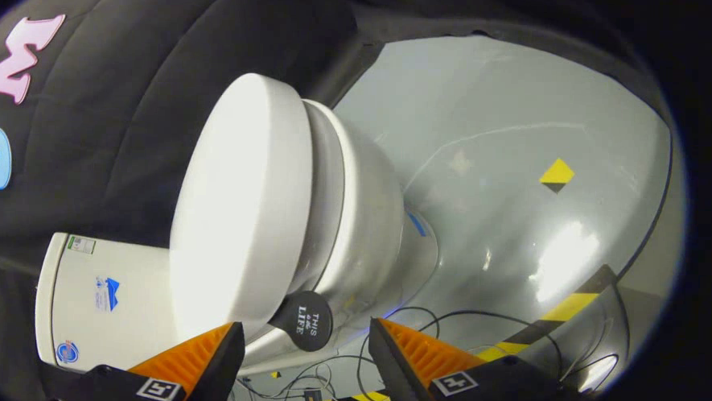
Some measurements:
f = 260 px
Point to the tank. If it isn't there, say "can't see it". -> column 106, row 301
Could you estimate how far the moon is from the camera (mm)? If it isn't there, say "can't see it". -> can't see it
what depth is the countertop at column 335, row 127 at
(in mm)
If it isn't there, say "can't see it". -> can't see it
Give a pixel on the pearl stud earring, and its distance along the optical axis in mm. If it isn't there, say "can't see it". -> can't see it
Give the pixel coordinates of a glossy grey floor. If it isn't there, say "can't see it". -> column 508, row 180
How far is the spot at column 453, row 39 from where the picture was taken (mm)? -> That's 615 mm.
